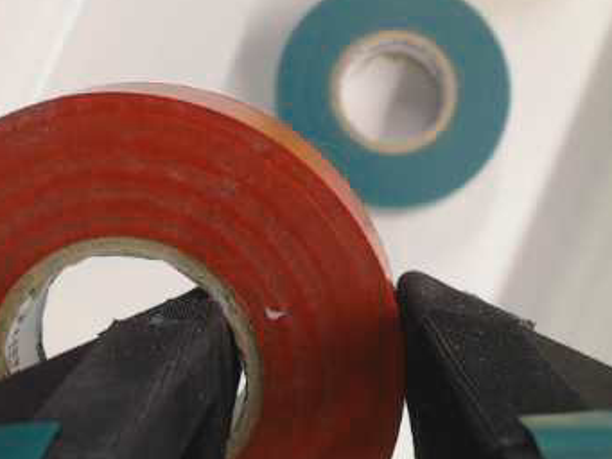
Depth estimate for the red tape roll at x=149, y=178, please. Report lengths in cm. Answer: It's 14.2 cm away.
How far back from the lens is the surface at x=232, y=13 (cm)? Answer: The camera is 36.5 cm from the surface at x=232, y=13.
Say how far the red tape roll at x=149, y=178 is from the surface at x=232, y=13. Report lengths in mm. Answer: Best guess: 232 mm.
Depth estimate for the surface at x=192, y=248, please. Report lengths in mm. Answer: 144 mm.
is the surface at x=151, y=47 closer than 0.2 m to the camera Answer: No
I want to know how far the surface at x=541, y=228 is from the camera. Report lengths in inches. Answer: Roughly 14.1 in.
